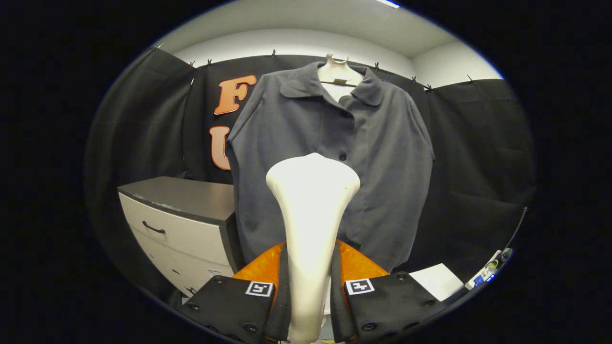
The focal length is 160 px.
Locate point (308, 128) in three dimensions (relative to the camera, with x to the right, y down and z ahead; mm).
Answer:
(-2, -119, 310)

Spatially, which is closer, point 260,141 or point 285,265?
point 285,265

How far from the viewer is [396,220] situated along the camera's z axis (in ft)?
1.03

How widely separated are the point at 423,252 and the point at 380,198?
143.5 centimetres

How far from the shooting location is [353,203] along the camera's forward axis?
325 millimetres

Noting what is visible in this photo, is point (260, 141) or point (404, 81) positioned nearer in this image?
point (260, 141)

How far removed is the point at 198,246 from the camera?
0.959 feet

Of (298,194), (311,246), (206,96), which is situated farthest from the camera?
(206,96)

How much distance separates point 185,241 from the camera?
11.30 inches

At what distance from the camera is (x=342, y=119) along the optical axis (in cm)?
30.1

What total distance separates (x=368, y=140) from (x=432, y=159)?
0.17 metres

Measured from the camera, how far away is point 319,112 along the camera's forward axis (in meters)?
0.30

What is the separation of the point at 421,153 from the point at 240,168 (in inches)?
15.52

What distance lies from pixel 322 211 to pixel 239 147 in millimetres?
237

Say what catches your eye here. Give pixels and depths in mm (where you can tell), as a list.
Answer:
- white sheet [437,279]
- garment steamer [311,215]: 128 mm
- cable [492,267]
- drawer cabinet [177,224]
- grey shirt [370,169]: 314 mm
- white hanger [338,74]

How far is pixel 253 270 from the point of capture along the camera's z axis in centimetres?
8.3

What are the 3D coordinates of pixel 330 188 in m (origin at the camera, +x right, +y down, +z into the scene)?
(0.019, 0.011, 0.142)

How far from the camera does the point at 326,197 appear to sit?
138 millimetres
